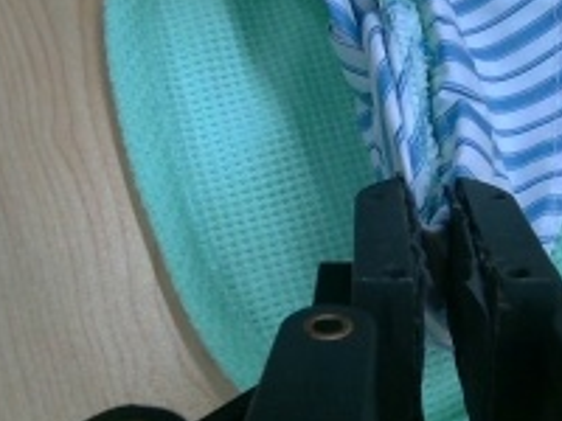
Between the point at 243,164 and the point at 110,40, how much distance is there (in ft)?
0.143

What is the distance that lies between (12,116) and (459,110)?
0.323ft

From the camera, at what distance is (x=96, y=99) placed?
0.150 meters

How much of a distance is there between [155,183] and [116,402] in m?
0.047

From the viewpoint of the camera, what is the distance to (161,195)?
0.144 metres

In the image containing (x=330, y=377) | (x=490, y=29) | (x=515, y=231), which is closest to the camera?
(x=330, y=377)

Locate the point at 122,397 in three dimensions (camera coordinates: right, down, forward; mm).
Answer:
(-31, 38, 130)

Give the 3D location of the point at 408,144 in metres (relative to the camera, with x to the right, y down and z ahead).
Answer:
(0.023, -0.012, 0.106)

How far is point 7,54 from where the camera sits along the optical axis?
0.149 m

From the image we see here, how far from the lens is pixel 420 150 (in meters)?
0.108

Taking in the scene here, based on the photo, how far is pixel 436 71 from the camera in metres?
0.115

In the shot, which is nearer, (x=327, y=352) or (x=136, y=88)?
(x=327, y=352)

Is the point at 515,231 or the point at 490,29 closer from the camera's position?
the point at 515,231

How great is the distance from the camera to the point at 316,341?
70mm

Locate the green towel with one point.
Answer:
[220, 119]

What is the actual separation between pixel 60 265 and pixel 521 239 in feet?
0.316

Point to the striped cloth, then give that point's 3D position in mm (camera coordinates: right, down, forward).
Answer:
(473, 9), at (46, -48, 138)

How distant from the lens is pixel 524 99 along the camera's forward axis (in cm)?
13.1

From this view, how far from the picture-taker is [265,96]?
15.6cm
